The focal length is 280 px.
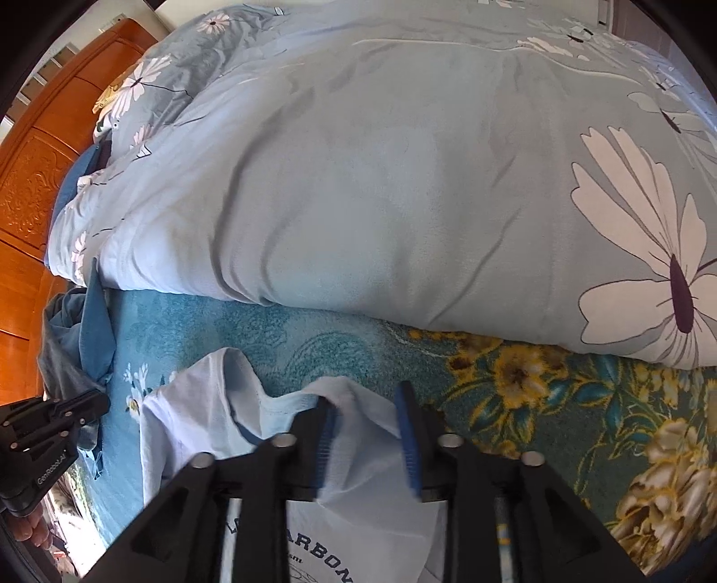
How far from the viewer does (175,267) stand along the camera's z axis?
21.6cm

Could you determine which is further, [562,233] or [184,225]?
[184,225]

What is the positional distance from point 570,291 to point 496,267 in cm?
4.9

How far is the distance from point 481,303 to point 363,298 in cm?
6.7

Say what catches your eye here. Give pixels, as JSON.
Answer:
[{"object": "T-shirt", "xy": [188, 417]}]

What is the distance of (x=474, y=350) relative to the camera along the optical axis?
16.5 cm

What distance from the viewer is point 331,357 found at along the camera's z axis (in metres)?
0.182

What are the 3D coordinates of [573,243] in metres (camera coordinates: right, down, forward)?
(0.123, -0.039, 0.122)

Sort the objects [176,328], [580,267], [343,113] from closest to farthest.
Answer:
[580,267]
[343,113]
[176,328]

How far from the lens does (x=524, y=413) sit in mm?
145

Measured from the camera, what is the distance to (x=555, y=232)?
12.5 cm

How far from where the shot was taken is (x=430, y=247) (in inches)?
5.60

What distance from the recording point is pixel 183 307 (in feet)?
0.850

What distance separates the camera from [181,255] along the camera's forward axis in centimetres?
20.8

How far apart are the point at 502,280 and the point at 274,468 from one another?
0.443 ft

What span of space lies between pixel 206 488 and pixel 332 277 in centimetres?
12.8

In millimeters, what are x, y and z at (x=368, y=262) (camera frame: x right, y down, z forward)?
(4, -27, 153)

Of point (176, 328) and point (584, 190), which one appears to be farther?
point (176, 328)
